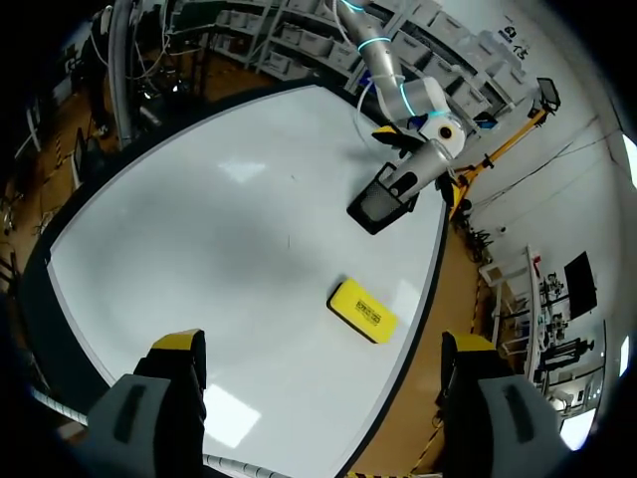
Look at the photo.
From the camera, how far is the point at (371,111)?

It's about 64.1 cm away.

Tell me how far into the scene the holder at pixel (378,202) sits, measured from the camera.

Around 32.9 cm.

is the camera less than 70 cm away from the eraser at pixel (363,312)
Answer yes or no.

yes

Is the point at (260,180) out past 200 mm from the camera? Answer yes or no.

yes

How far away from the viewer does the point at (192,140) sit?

Estimated at 30.3 cm.

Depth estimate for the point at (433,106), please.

Somewhere near 35.6 cm.

